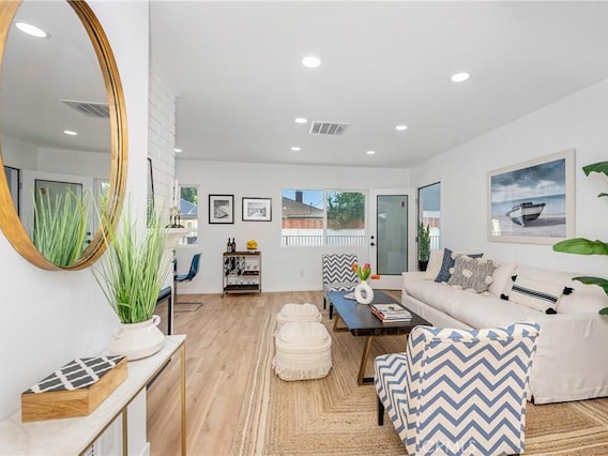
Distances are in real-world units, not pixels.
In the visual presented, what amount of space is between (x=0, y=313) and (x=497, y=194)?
14.3 ft

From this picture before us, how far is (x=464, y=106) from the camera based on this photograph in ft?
9.74

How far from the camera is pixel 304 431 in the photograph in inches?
69.7

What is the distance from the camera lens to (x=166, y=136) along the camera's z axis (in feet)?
8.02

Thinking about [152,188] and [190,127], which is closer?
[152,188]

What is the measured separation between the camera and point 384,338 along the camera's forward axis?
10.6ft

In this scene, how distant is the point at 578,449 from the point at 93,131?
2967 millimetres

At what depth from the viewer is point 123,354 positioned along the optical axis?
111cm

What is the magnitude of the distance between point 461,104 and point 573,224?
5.06ft

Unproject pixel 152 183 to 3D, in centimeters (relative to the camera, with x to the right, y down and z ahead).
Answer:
(-110, -32, 213)

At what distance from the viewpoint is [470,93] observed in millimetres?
2679

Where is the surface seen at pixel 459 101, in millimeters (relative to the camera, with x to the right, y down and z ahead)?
(1531, -1246, 2843)

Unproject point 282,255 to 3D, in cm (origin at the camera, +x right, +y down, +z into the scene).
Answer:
(-43, 54, 578)

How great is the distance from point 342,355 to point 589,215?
2578 mm

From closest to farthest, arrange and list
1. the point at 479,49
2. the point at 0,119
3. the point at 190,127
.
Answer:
the point at 0,119 < the point at 479,49 < the point at 190,127

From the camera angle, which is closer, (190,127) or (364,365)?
(364,365)

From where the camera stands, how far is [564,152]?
2.78m

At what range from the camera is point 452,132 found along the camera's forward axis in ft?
12.4

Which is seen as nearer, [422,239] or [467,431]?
[467,431]

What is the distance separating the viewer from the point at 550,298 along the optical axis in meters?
2.50

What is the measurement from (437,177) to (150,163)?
14.9ft

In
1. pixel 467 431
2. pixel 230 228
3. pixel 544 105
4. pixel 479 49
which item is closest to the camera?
pixel 467 431

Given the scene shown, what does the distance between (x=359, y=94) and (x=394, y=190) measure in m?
3.35
